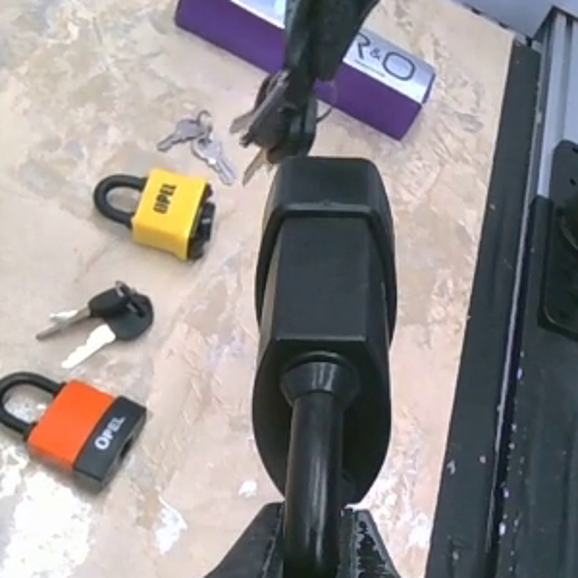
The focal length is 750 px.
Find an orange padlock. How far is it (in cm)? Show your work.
Pixel: (87, 428)
Endpoints: (2, 378), (126, 453)
Size in pixels = sqrt((126 - 2)^2 + (453 - 378)^2) = 145 px
Physical size ≈ 7.5 cm
Distance from the camera = focal length * physical size / size in pixels = 750 * 7.5 / 145 = 38.8 cm
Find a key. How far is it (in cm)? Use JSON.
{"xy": [199, 126], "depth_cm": 50.4}
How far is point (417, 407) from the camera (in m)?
0.47
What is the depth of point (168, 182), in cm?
44.1
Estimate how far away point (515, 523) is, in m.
0.45
